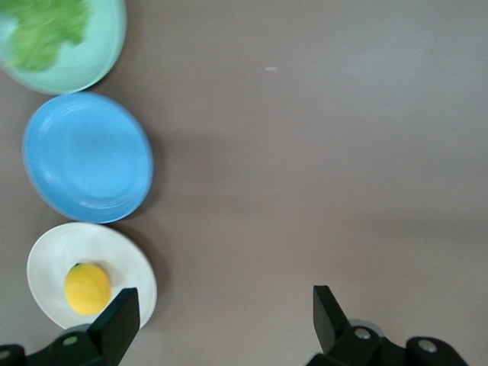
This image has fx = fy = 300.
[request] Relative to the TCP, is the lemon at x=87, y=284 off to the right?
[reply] No.
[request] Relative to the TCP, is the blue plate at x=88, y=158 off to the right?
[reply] No.
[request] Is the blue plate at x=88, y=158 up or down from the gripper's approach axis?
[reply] Up.
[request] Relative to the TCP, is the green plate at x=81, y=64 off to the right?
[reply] No.
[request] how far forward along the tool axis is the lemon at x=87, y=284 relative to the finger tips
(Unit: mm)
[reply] 281 millimeters.
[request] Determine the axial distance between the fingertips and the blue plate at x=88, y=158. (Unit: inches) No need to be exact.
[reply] 12 inches.
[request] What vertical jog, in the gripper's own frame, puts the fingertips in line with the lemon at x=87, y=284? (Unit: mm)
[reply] Down: 129 millimeters.
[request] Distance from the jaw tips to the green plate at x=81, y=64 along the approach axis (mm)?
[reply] 285 millimeters.
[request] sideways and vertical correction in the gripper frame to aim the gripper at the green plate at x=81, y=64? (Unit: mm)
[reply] Left: 223 millimeters, up: 201 millimeters.
